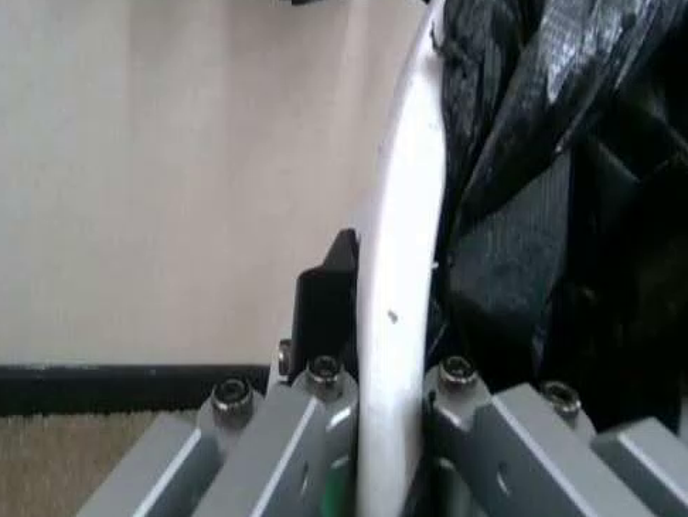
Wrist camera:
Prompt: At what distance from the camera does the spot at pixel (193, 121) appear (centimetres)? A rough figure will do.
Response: It's about 37 centimetres away.

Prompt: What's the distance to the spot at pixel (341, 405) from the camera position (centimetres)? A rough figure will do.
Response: Approximately 9 centimetres.

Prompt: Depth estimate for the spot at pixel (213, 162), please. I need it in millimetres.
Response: Somewhere near 395 millimetres.

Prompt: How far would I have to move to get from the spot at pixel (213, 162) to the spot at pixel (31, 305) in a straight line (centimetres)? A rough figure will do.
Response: ~19 centimetres

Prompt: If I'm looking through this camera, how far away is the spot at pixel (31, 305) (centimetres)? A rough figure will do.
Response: Approximately 40 centimetres.

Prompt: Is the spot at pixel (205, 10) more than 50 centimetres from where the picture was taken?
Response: no

